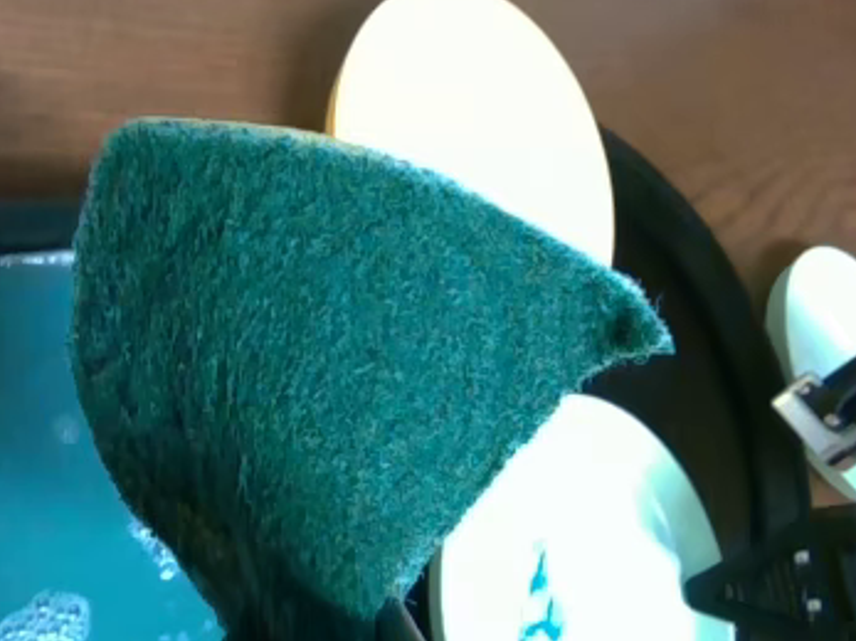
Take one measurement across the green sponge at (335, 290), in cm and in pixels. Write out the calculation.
Real size: about 5.3 cm
Endpoints: (119, 488), (454, 183)
Size in pixels = sqrt((454 - 119)^2 + (488 - 183)^2) = 453 px
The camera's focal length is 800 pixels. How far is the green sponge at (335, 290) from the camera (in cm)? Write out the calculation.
Distance from the camera = focal length * real size / size in pixels = 800 * 5.3 / 453 = 9.4 cm
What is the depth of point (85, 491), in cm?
26.9
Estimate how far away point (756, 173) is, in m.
0.584
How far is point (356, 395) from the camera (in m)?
0.086
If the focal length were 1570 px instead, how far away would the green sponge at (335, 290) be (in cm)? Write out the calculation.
Distance from the camera = focal length * real size / size in pixels = 1570 * 5.3 / 453 = 18.4 cm
